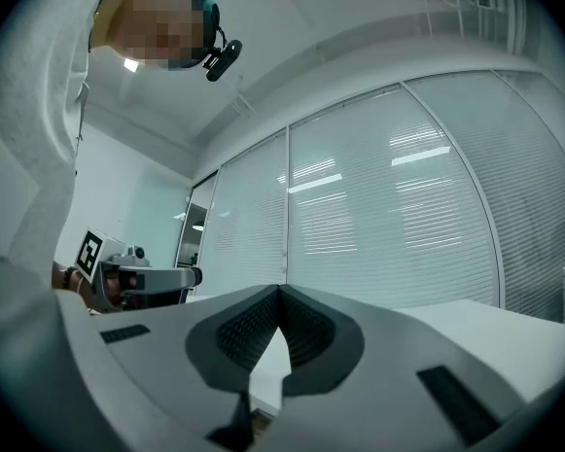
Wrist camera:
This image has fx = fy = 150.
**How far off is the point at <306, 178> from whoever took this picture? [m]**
roughly 0.980 metres

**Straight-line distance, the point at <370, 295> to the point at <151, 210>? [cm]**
roughly 276.4 centimetres

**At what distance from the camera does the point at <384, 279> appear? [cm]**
roughly 58.8 centimetres

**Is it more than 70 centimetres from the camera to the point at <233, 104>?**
yes

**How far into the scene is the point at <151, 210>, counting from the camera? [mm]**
roughly 1790 millimetres

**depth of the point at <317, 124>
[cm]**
roughly 106.7 centimetres

